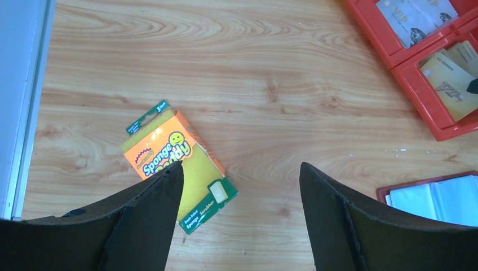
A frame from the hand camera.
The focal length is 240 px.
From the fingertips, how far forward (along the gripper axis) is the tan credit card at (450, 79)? That'd be 21.6 centimetres.
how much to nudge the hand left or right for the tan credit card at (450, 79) Around 31.2 centimetres to the right.
